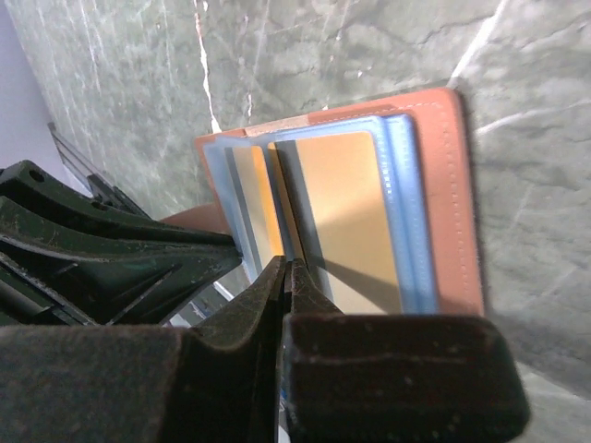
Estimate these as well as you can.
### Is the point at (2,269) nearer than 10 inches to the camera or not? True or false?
true

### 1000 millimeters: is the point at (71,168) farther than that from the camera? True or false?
false

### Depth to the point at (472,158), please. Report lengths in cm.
10.0 centimeters, roughly.

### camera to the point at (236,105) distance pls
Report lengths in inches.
6.9 inches.

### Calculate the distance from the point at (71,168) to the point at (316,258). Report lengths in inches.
Roughly 23.6 inches in a straight line.

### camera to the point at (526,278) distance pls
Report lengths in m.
About 0.102 meters from the camera.

